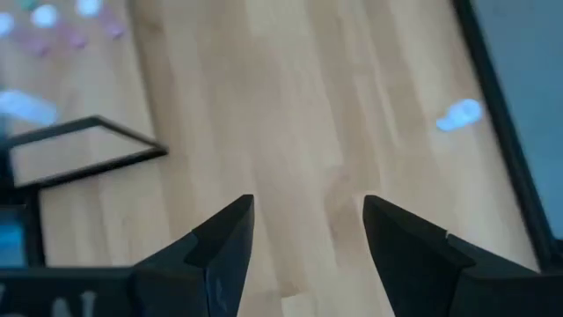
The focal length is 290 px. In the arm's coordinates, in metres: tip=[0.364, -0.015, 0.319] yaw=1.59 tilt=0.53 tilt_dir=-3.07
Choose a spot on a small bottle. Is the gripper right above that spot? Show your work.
Small bottle: at (47, 18)
Going straight down, the gripper lands at: (294, 205)
Gap right in the picture ≈ -0.311 m
Gap up in the picture ≈ 0.231 m
Picture right, in the arm's axes = (cos(yaw), sin(yaw)) = (cos(1.59), sin(1.59)) = (-0.019, 1.000)
Picture up, in the arm's axes = (-sin(yaw), cos(yaw)) = (-1.000, -0.019)
Move = gap right × picture right + gap up × picture up = -0.311 × (-0.019, 1.000) + 0.231 × (-1.000, -0.019) = (-0.225, -0.315) m
New position = tip + move = (0.364, -0.015) + (-0.225, -0.315) = (0.139, -0.330) m
Distance to move = √((-0.225)² + (-0.315)²) = 0.387 m
Lined up (within 0.02 m)? 0.387 ≥ 0.02, so no
